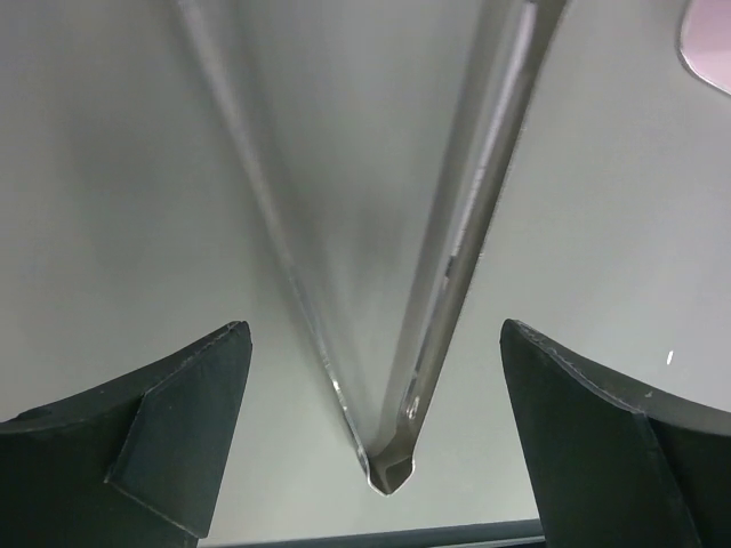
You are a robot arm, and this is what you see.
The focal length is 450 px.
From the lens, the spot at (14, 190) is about 14.7 cm away.
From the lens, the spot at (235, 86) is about 15.2 cm away.
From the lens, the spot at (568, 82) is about 17.9 cm away.
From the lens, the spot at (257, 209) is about 16.8 cm away.
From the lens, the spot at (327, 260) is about 18.3 cm away.
